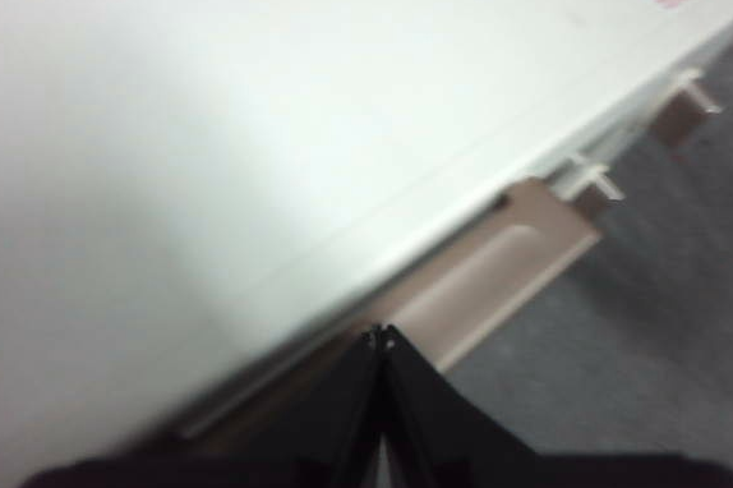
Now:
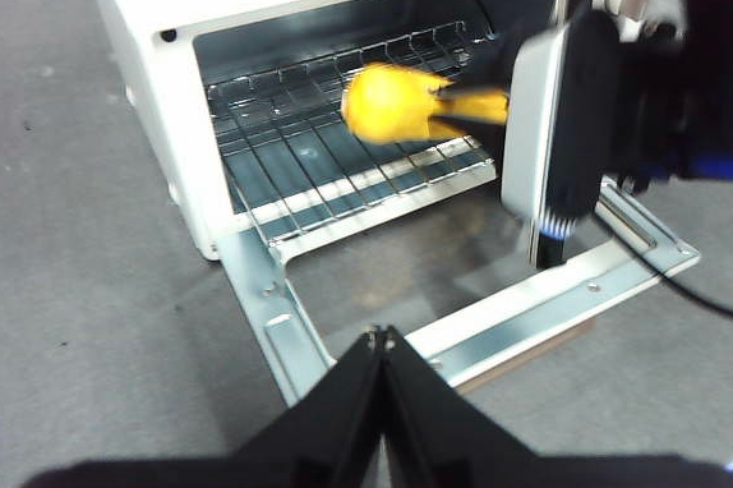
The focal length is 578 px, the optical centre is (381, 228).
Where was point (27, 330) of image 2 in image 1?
out of view
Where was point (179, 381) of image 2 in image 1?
out of view
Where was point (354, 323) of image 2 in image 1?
out of view
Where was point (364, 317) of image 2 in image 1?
out of view
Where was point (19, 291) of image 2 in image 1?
out of view
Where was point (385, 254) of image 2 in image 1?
out of view
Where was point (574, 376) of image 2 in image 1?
out of view
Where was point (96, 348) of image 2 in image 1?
out of view
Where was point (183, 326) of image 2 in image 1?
out of view
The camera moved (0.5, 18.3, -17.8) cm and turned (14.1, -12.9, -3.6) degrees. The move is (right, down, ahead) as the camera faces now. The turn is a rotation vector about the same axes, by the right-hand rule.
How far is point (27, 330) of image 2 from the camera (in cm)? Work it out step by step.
Match in image 1: out of view, so can't triangulate
Depth by eye ≈ 38.6 cm
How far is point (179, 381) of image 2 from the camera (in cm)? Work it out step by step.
Match in image 1: out of view, so can't triangulate
Depth by eye ≈ 36.6 cm
